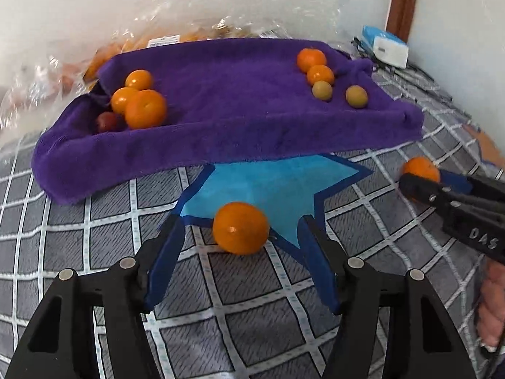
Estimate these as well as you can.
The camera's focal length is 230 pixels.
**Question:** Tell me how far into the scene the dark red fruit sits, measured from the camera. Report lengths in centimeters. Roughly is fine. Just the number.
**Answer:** 18

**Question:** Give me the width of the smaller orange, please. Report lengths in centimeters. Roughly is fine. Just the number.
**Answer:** 3

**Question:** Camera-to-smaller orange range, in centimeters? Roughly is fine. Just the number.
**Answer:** 12

